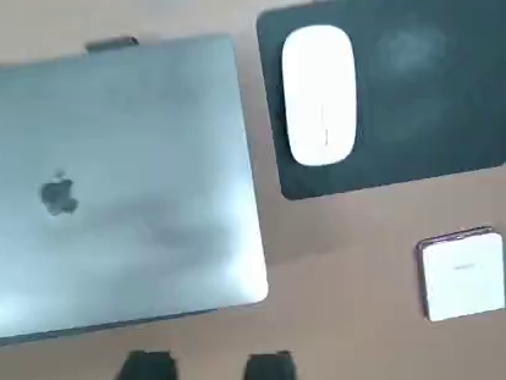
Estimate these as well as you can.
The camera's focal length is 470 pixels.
the silver laptop at (x=72, y=192) depth from viewpoint: 37.0 centimeters
the white mouse at (x=319, y=72) physical width: 5.7 centimeters
true width of the phone at (x=461, y=264): 8.0 centimeters
